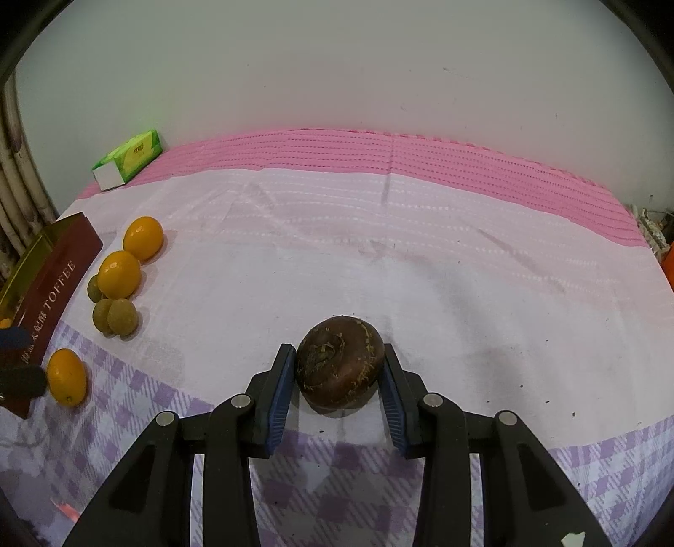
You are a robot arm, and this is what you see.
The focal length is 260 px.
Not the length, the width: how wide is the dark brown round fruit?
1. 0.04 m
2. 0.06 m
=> 1.
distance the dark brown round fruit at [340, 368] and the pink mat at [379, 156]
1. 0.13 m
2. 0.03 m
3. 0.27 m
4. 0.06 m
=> 3.
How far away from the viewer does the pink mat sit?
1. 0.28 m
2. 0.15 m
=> 1.
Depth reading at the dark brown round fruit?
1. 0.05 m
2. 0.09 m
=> 2.
